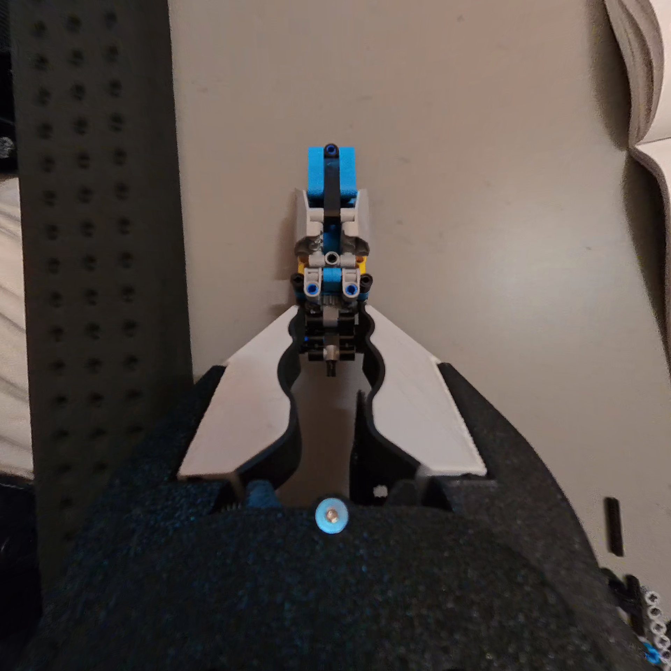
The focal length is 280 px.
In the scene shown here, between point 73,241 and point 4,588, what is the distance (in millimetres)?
206

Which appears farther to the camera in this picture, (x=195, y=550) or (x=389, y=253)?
(x=389, y=253)

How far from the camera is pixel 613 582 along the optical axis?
156mm

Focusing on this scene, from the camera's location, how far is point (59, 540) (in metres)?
0.172

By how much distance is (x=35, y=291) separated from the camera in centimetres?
17.7

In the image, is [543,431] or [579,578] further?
[543,431]

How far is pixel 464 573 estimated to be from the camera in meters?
0.044

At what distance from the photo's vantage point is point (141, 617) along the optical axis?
4.0 cm

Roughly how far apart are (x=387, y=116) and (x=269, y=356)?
173 millimetres

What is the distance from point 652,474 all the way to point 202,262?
0.979ft

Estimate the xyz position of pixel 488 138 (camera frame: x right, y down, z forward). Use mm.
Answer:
(92, -119, 169)

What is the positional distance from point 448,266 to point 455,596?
0.162m

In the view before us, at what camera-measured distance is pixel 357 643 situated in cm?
3.8

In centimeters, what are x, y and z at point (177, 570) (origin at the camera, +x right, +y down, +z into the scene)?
(-2.5, 3.7, 4.5)

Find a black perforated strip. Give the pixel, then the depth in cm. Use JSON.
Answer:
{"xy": [98, 217], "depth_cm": 17.5}

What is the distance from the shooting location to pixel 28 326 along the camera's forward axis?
0.177 metres

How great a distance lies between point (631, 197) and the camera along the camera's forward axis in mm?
160

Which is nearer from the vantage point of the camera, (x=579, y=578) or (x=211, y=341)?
(x=579, y=578)
